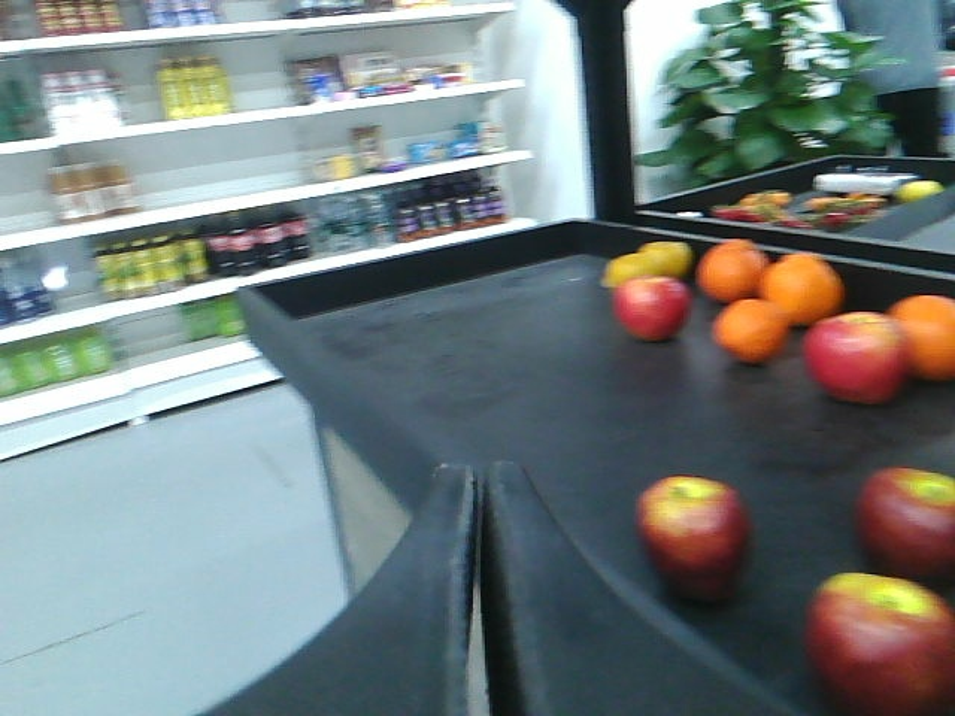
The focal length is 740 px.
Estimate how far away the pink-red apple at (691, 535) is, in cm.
49.3
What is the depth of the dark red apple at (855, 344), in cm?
75.6
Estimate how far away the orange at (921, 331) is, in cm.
80.5
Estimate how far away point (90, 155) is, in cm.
274.9
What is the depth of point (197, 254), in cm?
280.8
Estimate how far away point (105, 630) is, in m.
1.610
